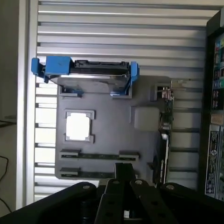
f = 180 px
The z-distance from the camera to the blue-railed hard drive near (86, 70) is 20cm.
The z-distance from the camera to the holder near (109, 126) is 35cm.
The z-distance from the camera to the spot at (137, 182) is 11cm.
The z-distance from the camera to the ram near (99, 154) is 35cm.
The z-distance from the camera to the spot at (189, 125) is 36cm.
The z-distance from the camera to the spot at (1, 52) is 117cm.
